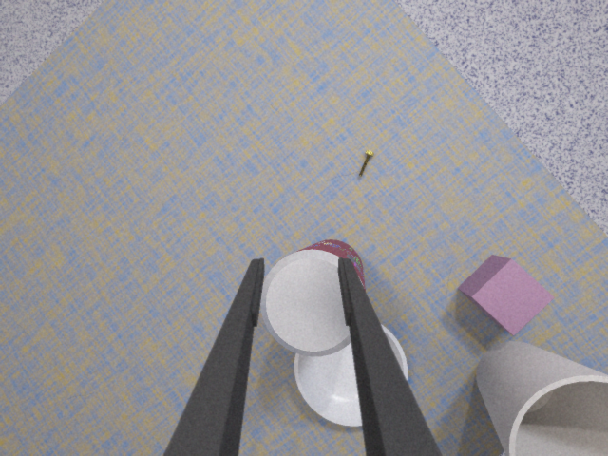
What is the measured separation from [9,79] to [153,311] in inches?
52.36

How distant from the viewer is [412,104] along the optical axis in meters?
0.29

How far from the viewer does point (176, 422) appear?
32.9 cm

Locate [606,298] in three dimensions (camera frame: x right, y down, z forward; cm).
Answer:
(23.1, 5.4, 27.5)

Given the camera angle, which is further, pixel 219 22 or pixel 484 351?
pixel 219 22

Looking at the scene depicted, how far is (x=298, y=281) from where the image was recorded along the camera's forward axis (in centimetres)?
17.5

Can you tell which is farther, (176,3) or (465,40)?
(465,40)

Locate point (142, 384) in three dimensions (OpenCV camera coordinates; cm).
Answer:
(-14.9, 14.5, 33.3)

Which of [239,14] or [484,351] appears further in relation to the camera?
[239,14]

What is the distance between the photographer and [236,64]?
318 mm

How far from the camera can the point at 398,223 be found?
0.977 ft

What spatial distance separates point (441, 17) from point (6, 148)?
1.05m

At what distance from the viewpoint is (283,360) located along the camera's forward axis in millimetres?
313

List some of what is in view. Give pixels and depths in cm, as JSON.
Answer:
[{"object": "can", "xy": [309, 299], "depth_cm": 17.4}, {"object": "cup", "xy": [555, 413], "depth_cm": 26.6}, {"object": "bolt", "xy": [369, 155], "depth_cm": 29.6}, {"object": "cube", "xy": [505, 293], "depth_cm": 25.0}]

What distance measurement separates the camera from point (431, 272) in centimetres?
29.4

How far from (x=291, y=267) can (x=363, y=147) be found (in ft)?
0.54

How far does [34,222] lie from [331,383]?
318 mm

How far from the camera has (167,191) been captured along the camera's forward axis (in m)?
0.33
